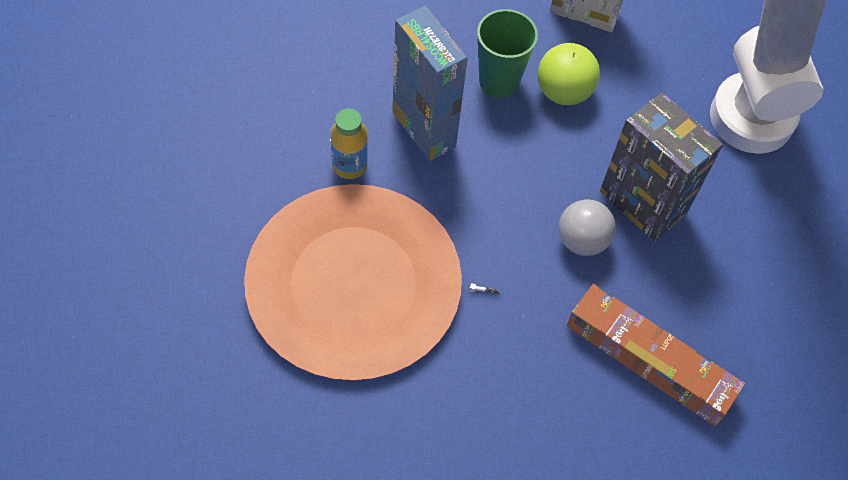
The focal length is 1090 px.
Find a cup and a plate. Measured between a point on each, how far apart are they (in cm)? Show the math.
Cup: pixel (508, 41), depth ≈ 139.1 cm
Plate: pixel (353, 282), depth ≈ 127.3 cm
Gap across the image ≈ 35.8 cm
Depth gap = 139.1 - 127.3 = 11.8 cm
Distance = sqrt(gap across the image^2 + depth gap^2) = sqrt(35.8^2 + 11.8^2) = 37.7 cm
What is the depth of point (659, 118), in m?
1.21
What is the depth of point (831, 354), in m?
1.26
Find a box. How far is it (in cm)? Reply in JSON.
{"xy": [428, 82], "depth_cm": 123.4}
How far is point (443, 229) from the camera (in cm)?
129.9
